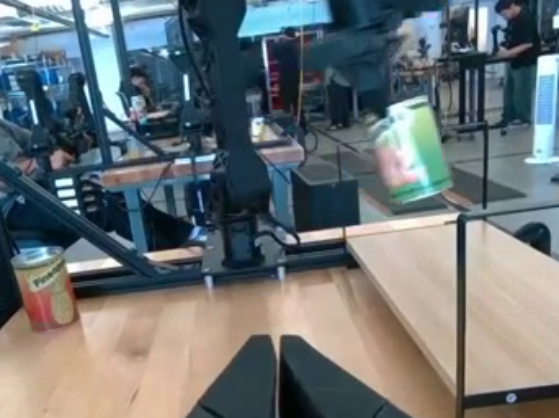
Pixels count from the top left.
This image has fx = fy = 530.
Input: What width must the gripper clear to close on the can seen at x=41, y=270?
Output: Best guess: 63 mm.
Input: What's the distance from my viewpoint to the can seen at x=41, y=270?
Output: Close to 693 mm.
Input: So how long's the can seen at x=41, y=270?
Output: Somewhere around 107 mm.
